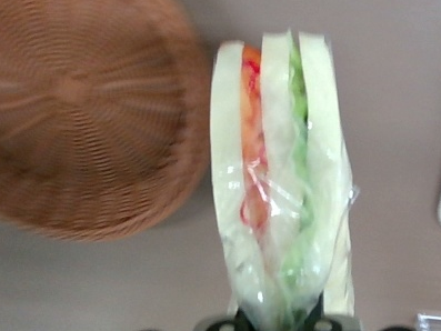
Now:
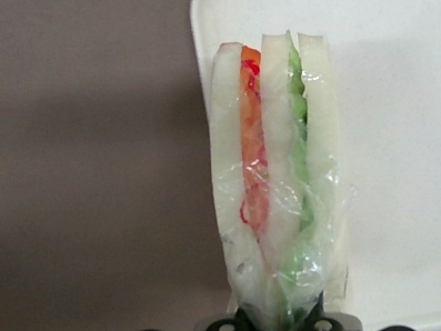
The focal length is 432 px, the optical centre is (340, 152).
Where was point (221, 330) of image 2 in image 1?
on the gripper
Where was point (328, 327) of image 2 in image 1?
on the gripper
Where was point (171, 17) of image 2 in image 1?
out of view
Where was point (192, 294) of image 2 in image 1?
[415, 175]
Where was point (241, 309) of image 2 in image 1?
on the gripper
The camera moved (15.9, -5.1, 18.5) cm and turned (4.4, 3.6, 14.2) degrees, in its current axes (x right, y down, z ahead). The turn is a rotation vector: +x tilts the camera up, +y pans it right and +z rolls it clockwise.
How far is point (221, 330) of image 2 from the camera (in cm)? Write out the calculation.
In image 1: it moves with the camera, so can't triangulate
Estimated depth ≈ 11.6 cm
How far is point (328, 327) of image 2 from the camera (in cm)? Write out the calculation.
In image 1: it moves with the camera, so can't triangulate
Estimated depth ≈ 11.8 cm
